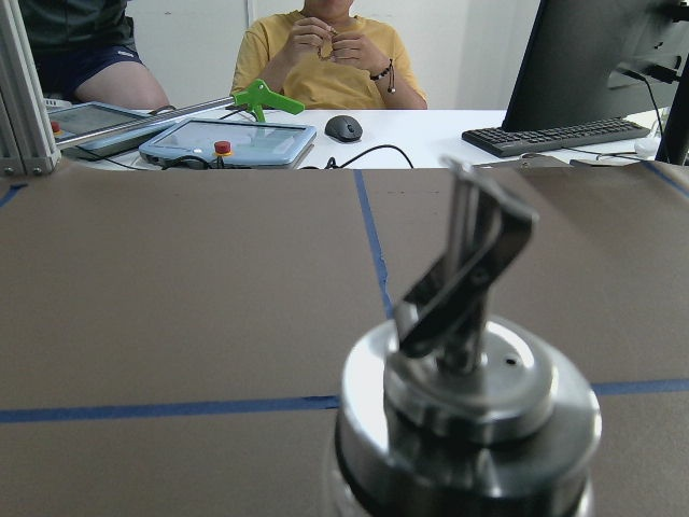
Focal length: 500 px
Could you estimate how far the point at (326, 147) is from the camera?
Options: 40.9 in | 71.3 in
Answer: 40.9 in
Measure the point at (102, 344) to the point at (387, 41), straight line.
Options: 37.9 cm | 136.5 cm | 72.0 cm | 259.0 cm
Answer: 136.5 cm
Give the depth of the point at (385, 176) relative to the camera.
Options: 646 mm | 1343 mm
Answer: 646 mm
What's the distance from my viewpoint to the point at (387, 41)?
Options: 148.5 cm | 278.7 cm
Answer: 148.5 cm
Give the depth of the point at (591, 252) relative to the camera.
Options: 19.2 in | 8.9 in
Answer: 19.2 in
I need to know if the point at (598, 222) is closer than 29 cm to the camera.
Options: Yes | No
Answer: No
